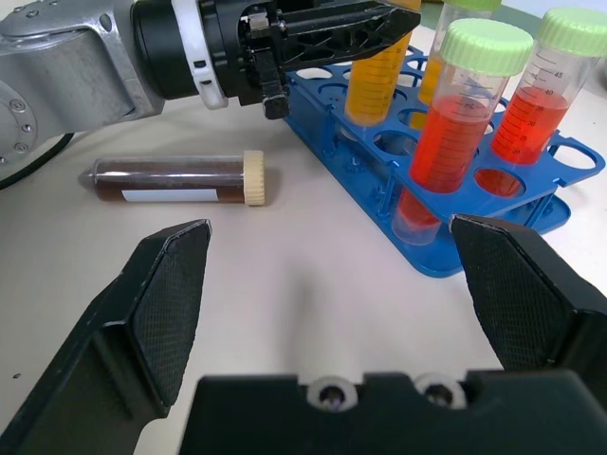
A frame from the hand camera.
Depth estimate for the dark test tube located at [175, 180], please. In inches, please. About 8.6 inches.
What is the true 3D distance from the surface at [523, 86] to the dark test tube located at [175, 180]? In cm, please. It comes to 19.4 centimetres.
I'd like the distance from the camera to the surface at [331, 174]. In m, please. Close to 0.267 metres.
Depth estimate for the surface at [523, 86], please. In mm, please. The depth is 191 millimetres.
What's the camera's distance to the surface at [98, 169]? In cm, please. Roughly 21.6 centimetres from the viewpoint.
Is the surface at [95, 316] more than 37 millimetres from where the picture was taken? Yep.
